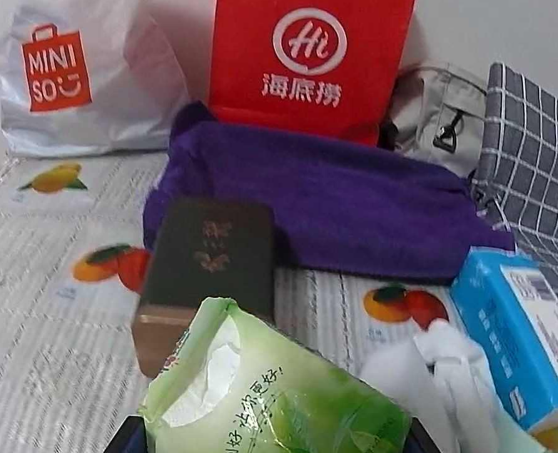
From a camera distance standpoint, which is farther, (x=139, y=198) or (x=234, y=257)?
(x=139, y=198)

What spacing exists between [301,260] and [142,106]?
0.858 feet

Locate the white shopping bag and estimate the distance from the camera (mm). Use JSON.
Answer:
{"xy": [78, 55], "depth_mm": 337}

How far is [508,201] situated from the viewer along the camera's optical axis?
0.45 metres

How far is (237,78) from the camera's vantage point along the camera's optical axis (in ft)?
1.51

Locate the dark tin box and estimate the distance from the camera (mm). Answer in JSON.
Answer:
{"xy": [209, 269], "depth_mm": 225}

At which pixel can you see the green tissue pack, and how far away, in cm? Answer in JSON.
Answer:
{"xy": [279, 438], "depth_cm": 8.9}

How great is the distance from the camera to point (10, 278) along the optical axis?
0.886 ft

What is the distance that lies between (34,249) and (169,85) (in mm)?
249

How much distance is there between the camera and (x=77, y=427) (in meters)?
0.18

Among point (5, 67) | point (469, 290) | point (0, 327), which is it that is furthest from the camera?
point (5, 67)

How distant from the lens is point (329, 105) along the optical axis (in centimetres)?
47.6

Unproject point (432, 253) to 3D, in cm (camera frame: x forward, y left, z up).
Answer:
(32.5, -13.7, -1.9)

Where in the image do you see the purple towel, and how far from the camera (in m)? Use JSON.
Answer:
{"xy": [328, 206], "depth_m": 0.412}

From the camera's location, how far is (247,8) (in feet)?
1.33

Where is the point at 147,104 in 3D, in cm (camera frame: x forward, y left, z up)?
(41.7, 14.8, 14.8)

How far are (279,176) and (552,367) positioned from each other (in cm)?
34.0

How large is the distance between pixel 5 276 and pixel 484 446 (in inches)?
15.26

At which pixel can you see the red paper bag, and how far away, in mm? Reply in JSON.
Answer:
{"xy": [316, 37], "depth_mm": 425}

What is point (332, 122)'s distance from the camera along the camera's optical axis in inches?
19.29

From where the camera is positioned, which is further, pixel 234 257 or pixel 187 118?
pixel 187 118

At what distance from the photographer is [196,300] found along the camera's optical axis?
8.03 inches
